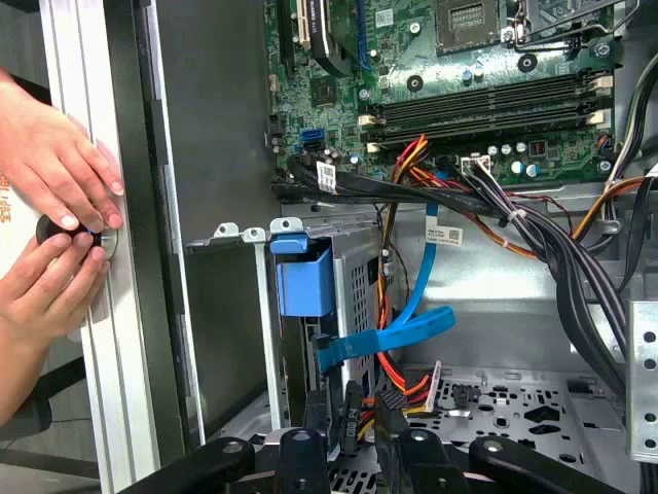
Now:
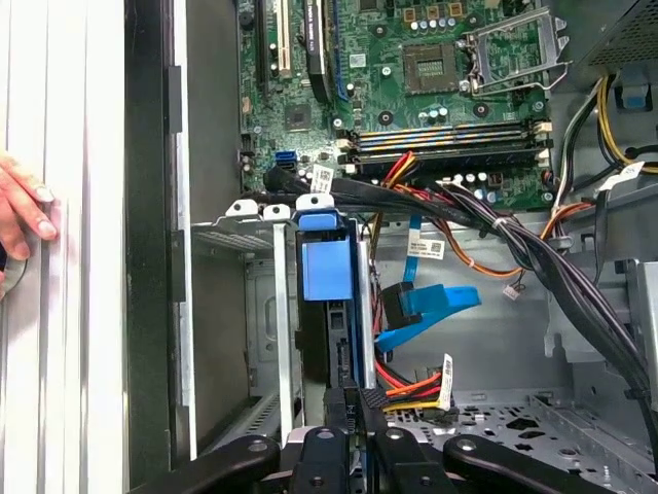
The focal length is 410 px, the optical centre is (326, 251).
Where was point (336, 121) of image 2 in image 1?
[362, 92]
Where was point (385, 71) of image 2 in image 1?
[413, 28]
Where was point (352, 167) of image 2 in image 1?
[373, 146]
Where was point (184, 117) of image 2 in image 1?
[168, 149]
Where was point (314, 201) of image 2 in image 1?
[285, 224]
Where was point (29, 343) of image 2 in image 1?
[127, 301]
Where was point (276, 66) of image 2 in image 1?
[297, 38]
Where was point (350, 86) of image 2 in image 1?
[373, 53]
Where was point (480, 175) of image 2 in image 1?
[518, 145]
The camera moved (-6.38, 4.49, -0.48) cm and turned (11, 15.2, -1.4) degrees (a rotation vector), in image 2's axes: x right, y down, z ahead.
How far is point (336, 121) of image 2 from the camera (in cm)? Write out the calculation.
In image 1: (362, 92)
Lens distortion: small
Without the rotation = (362, 92) rotated by (-11, -15.2, 1.4) degrees = (256, 176)
Disparity in x = 256 − 336 = -80 px
Pixels from centre = 256 − 326 = -70 px
Depth = (focal length × move right − pixels from centre × move ahead) ÷ disparity = (410 × (-6.38) − (-70) × (-0.48)) ÷ (-80) = (-2615.8 − 33.6) ÷ (-80) = -2649.4 ÷ (-80) = 33.1 cm
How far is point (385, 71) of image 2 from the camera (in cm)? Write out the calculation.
In image 1: (413, 28)
Lens distortion: small
Without the rotation = (413, 28) rotated by (-11, -15.2, 1.4) degrees = (304, 126)
Disparity in x = 304 − 385 = -81 px
Pixels from centre = 304 − 326 = -22 px
Depth = (focal length × move right − pixels from centre × move ahead) ÷ disparity = (410 × (-6.38) − (-22) × (-0.48)) ÷ (-81) = (-2615.8 − 10.56) ÷ (-81) = -2626.36 ÷ (-81) = 32.4 cm
